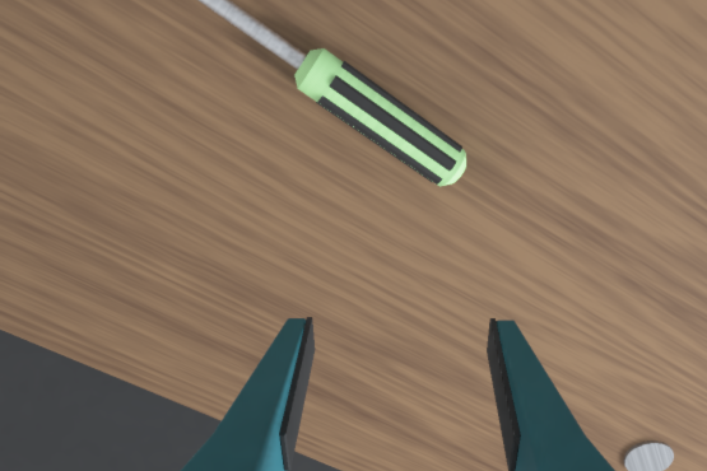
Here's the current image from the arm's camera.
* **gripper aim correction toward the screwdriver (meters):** left by 0.02, up by 0.03
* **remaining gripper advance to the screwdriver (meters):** 0.08
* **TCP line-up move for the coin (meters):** right by 0.12, down by 0.15
